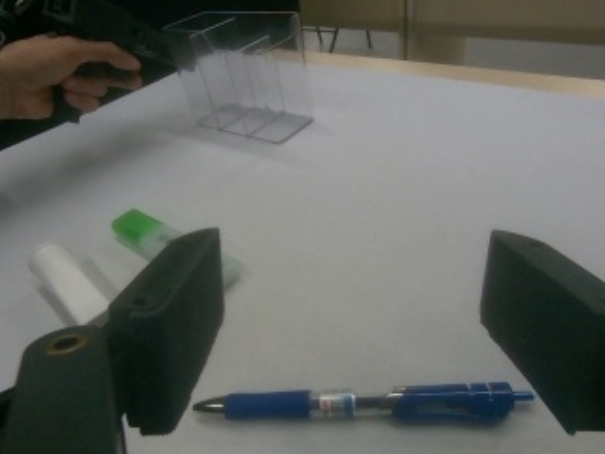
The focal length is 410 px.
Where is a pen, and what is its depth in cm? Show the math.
Position in the image: (475, 401)
Opposite edges: (201, 402), (515, 402)
Apparent size = 515 − 201 = 314 px
Actual size ≈ 13.6 cm
Depth = focal length × actual size / apparent size = 410 × 13.6 / 314 = 17.8 cm
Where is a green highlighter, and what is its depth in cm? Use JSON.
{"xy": [144, 231], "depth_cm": 29.0}
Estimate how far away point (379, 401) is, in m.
0.176
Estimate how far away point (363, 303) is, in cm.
23.0
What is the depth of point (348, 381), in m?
0.196
